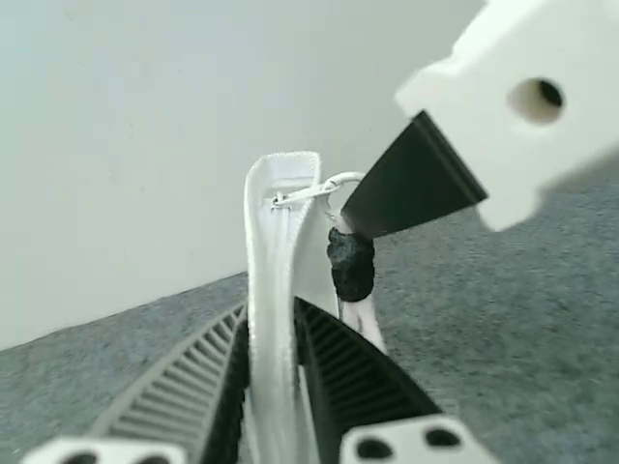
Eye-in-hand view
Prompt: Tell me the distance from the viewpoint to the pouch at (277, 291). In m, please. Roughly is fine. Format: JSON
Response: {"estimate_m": 0.13}

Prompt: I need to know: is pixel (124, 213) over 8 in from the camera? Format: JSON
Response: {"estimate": true}

